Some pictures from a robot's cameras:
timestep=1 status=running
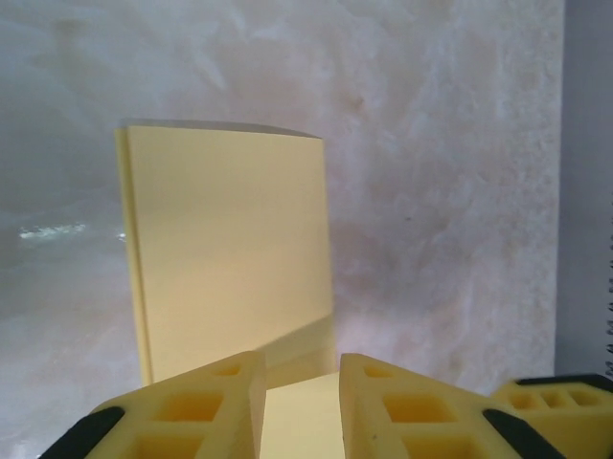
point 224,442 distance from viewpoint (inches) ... 2.2
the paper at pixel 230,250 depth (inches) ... 6.1
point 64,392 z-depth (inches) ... 4.6
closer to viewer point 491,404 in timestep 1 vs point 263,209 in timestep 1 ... point 491,404 in timestep 1
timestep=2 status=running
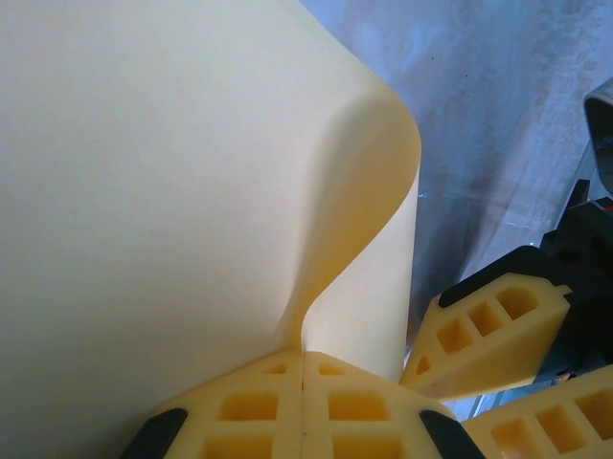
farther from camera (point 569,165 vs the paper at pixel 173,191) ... point 569,165
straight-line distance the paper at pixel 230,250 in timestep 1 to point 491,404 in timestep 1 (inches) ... 4.3
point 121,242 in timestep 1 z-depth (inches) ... 5.0
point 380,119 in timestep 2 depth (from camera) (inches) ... 3.8
